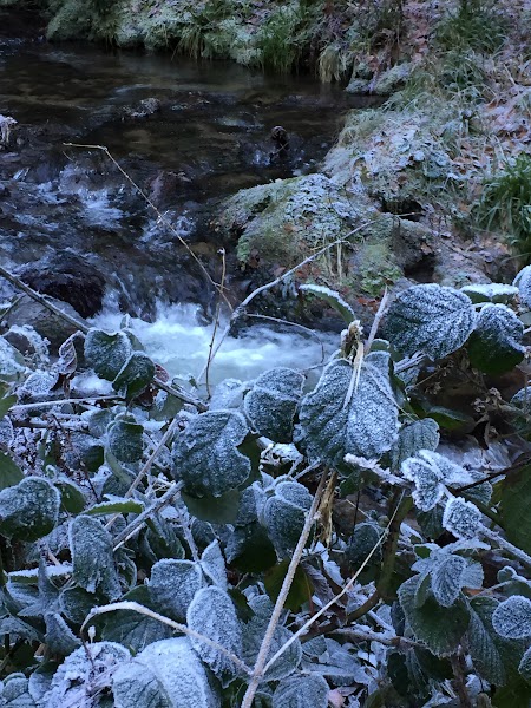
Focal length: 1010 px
* **width of the frost-covered leaf near (349, 415) in scene:** 6.5 cm
* **the thin twig near (169, 623) distance from viewpoint:** 57.3 cm
* **distance between the thin twig near (169, 623) and the frost-covered leaf near (349, 415):** 15.6 cm
* **the thin twig near (169, 623) width (real):** 0.4 cm
